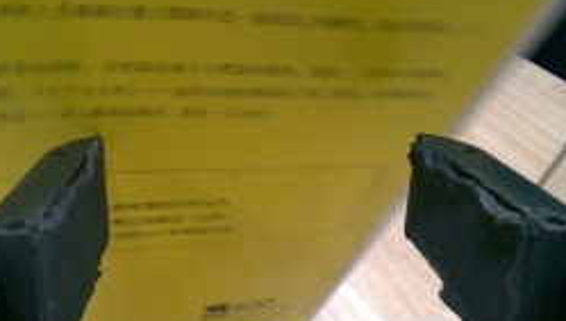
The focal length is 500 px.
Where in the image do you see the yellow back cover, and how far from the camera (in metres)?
(167, 30), 0.096 metres

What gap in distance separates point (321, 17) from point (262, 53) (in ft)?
0.048

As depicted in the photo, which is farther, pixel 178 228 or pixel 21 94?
pixel 178 228

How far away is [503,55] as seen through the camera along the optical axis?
131 mm

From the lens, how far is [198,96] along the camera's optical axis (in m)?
0.111

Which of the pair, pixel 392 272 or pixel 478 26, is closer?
pixel 478 26

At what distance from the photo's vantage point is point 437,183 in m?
0.092

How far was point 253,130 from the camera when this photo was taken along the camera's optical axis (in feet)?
0.410

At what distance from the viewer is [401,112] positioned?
13.7 cm

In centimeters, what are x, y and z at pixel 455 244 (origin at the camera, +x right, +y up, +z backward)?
(2.8, -1.4, -8.8)

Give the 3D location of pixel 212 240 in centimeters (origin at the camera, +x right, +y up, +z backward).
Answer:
(-2.3, -2.5, -15.6)

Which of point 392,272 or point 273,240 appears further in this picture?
point 392,272

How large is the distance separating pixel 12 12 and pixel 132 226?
0.240ft

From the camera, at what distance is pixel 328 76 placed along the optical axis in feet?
0.389

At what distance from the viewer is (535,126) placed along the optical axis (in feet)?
1.497

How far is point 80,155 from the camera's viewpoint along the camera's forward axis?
8.9 centimetres

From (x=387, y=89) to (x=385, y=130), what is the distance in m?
0.016
